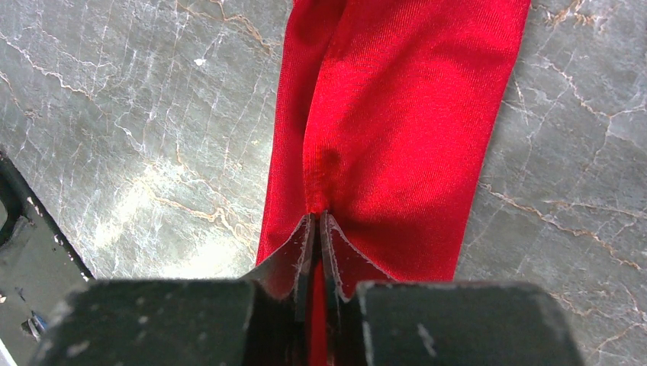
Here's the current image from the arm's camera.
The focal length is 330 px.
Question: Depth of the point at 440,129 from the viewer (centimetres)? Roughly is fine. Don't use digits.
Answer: Thirteen centimetres

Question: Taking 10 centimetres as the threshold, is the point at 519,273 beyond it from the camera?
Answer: Yes

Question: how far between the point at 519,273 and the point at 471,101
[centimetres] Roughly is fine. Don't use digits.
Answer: Seven centimetres

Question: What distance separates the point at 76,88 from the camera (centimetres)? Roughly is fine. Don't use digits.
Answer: Twenty centimetres

